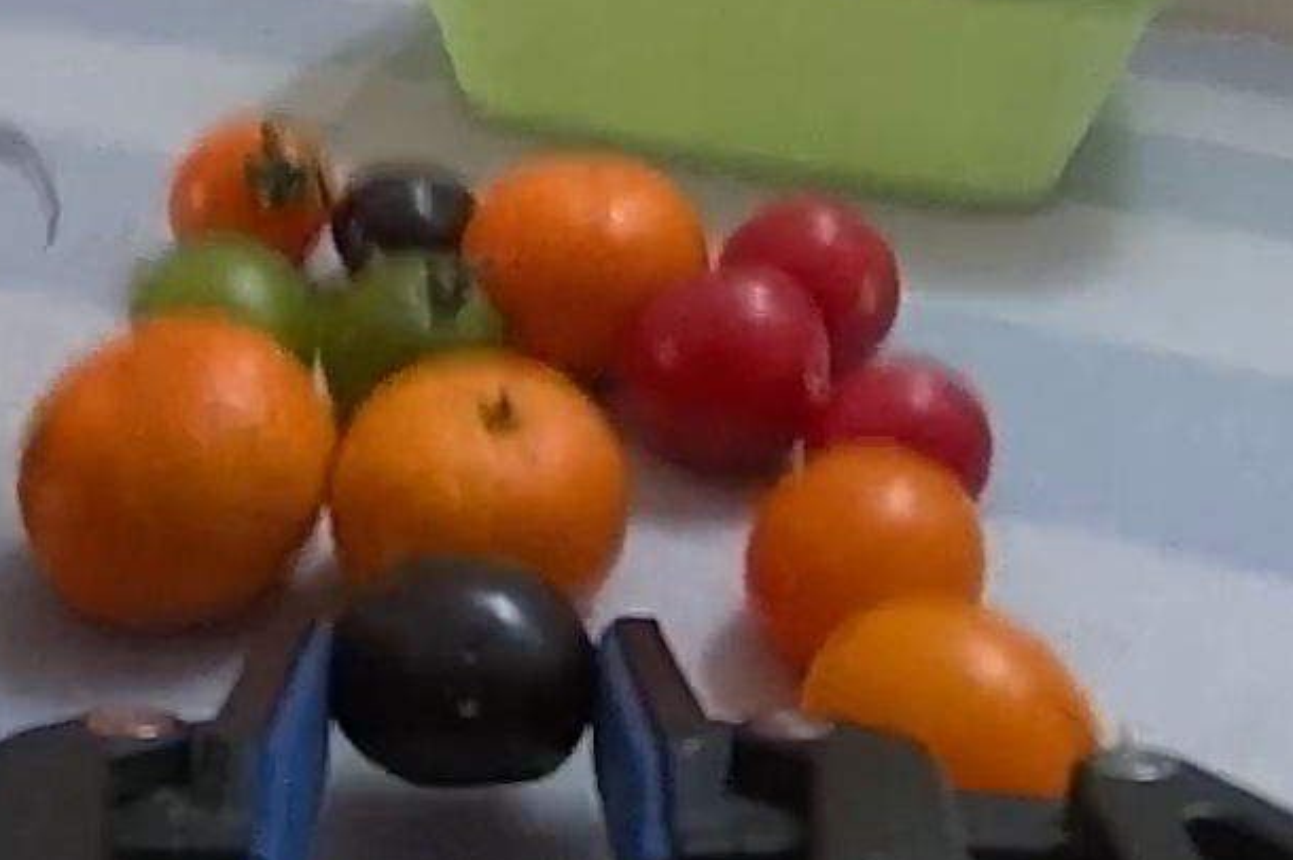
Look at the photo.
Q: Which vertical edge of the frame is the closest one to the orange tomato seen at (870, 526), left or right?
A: right
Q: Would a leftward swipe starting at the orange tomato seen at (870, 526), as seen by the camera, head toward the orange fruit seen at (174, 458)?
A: yes
